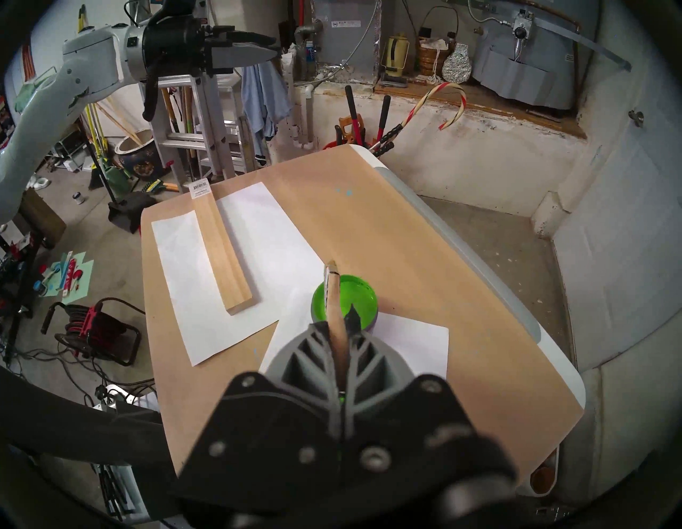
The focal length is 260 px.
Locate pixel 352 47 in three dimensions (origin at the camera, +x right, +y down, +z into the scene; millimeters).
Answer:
(76, -1104, 1243)

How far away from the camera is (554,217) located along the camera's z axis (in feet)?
4.266

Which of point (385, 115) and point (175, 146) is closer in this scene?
point (385, 115)

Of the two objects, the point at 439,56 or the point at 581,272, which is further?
the point at 439,56

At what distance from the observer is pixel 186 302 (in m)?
0.349

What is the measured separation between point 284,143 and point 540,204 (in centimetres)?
159.7

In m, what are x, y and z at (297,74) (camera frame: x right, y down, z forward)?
(-0.228, -1.029, 1.364)

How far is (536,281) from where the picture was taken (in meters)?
1.240

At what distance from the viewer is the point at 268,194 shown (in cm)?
48.4

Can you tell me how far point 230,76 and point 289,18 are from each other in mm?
536

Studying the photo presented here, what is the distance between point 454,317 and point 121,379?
4.625ft

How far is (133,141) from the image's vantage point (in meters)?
1.753

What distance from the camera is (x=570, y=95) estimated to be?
1.039 meters

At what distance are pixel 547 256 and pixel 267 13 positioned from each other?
2.068 m

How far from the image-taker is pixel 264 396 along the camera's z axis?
7.1cm

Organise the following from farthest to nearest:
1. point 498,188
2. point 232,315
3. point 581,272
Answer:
point 498,188 → point 581,272 → point 232,315

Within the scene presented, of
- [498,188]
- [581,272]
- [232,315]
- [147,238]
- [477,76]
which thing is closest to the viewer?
[232,315]

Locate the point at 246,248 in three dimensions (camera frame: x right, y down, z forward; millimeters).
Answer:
(-145, -15, 408)

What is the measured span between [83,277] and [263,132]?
4.640 ft

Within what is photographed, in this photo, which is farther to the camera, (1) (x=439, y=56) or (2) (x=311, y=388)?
(1) (x=439, y=56)

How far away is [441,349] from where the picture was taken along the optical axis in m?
0.312

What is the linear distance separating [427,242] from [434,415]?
376 mm

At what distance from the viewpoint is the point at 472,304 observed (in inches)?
13.69
